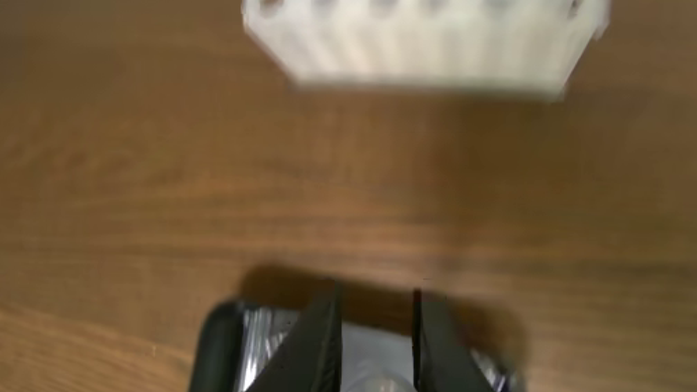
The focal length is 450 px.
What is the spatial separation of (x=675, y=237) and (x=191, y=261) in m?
0.32

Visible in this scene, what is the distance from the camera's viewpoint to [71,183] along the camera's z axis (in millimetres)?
365

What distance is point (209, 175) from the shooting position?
337 millimetres

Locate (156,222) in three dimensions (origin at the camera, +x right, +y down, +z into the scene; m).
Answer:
(-0.140, 0.019, 0.342)

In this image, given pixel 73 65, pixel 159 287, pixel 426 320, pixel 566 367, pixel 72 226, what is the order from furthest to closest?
pixel 73 65 > pixel 72 226 > pixel 159 287 > pixel 566 367 > pixel 426 320

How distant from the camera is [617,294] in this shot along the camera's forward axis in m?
0.26

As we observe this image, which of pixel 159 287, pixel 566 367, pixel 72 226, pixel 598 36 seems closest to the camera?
pixel 566 367

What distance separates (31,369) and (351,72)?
316 mm

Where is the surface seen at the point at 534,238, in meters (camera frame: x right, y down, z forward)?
(0.116, 0.027, 0.277)

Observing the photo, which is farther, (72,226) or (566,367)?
(72,226)

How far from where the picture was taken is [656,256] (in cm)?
25.9

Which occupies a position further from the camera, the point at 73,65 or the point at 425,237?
the point at 73,65

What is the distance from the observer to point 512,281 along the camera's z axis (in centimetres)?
27.6

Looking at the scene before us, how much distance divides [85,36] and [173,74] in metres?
0.10

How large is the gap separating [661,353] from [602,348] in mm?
32

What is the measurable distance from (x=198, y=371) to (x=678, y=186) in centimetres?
31.2

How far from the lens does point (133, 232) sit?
13.58 inches

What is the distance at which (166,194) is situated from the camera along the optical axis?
34.3cm

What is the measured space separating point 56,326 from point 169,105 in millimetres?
182

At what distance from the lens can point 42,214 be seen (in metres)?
0.37

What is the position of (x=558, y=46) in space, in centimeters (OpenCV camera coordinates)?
(10.9, -7.8, 22.6)

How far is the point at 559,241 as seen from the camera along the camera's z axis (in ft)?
0.90
